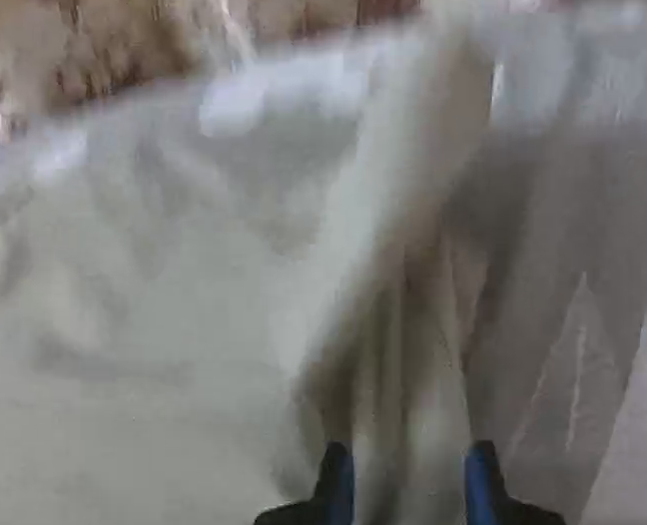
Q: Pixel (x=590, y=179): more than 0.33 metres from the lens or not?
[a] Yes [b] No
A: b
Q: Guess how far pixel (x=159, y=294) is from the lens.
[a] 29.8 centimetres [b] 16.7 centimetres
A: a
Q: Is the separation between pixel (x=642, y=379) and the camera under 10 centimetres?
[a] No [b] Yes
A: a
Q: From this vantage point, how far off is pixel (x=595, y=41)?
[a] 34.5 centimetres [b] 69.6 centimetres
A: a
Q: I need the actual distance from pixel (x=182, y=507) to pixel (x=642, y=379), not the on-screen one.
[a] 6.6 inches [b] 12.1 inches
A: a
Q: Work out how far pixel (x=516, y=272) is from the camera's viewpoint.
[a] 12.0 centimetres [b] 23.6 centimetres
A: b
